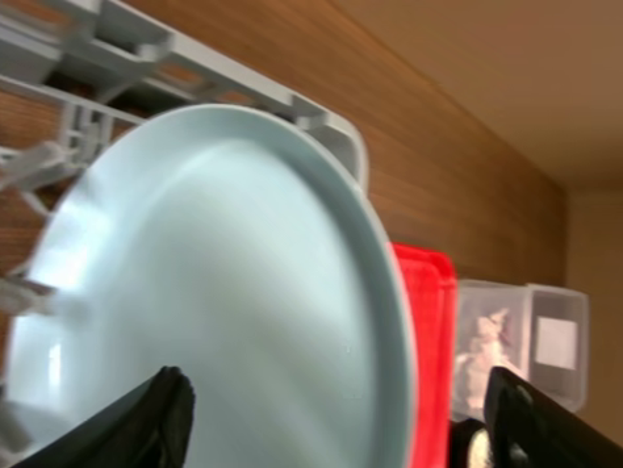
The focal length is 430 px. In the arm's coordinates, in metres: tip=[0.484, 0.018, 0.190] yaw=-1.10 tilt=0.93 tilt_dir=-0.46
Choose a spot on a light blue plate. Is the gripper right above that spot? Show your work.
Light blue plate: pixel (221, 289)
Where the gripper would land: (110, 321)
Error right in the picture ≈ 0.017 m
Error up in the picture ≈ 0.017 m
Picture right, in the arm's axes = (cos(yaw), sin(yaw)) = (cos(-1.10), sin(-1.10)) = (0.454, -0.891)
Picture up, in the arm's axes = (-sin(yaw), cos(yaw)) = (0.891, 0.454)
Move = error right × picture right + error up × picture up = 0.017 × (0.454, -0.891) + 0.017 × (0.891, 0.454) = (0.023, -0.007) m
Target = tip + move = (0.484, 0.018) + (0.023, -0.007) = (0.507, 0.011) m
Distance to move = √(0.023² + (-0.007)²) = 0.024 m
Lined up (within 0.02 m)? 0.024 ≥ 0.02, so no
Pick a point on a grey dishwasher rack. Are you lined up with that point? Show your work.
Grey dishwasher rack: pixel (116, 66)
Where the gripper would land: (110, 321)
Error right in the picture ≈ -0.001 m
Error up in the picture ≈ 0.116 m
Picture right, in the arm's axes = (cos(yaw), sin(yaw)) = (cos(-1.10), sin(-1.10)) = (0.454, -0.891)
Picture up, in the arm's axes = (-sin(yaw), cos(yaw)) = (0.891, 0.454)
Move = error right × picture right + error up × picture up = -0.001 × (0.454, -0.891) + 0.116 × (0.891, 0.454) = (0.103, 0.054) m
Target = tip + move = (0.484, 0.018) + (0.103, 0.054) = (0.587, 0.072) m
Distance to move = √(0.103² + 0.054²) = 0.116 m
Lined up (within 0.02 m)? 0.116 ≥ 0.02, so no
